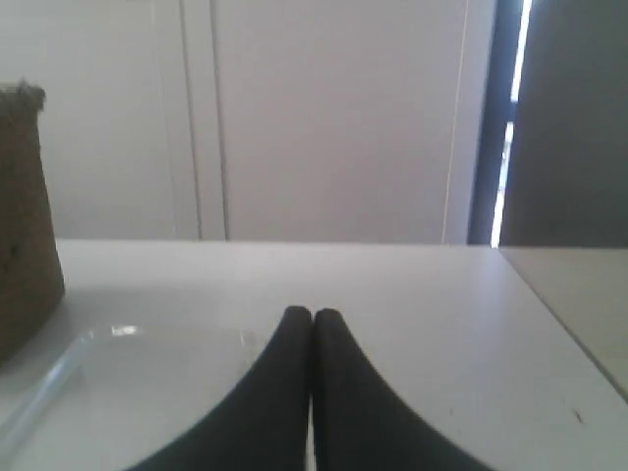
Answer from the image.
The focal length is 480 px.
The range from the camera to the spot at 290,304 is 585 millimeters.
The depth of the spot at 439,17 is 912 millimeters.
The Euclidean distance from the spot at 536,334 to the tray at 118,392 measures 425 millimeters.
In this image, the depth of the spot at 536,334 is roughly 524 millimeters.
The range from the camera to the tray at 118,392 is 439 millimeters.
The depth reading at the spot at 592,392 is 434 millimeters.
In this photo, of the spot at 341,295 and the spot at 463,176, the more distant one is the spot at 463,176.
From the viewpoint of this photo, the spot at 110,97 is 922 millimeters away.
